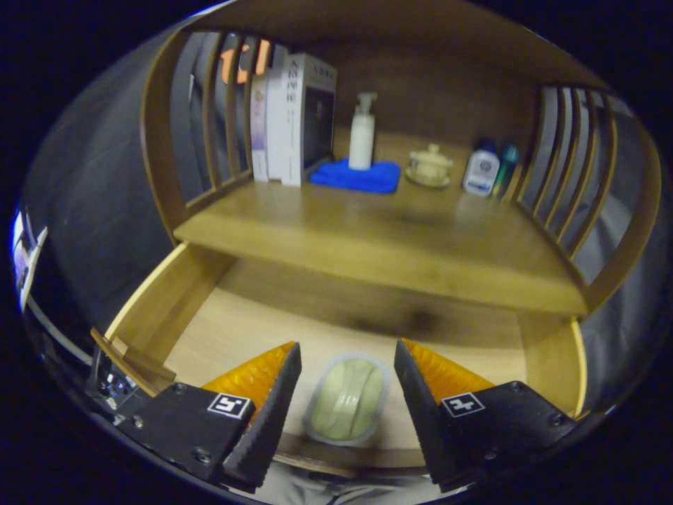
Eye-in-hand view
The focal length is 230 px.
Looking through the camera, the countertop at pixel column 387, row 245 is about 21.9 cm away.
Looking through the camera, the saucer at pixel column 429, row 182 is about 36.4 cm away.
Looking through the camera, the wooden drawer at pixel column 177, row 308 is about 23.9 cm away.
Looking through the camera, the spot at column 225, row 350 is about 23.5 cm away.
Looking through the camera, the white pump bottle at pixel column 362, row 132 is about 36.3 cm away.
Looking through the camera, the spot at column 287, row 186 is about 34.7 cm away.
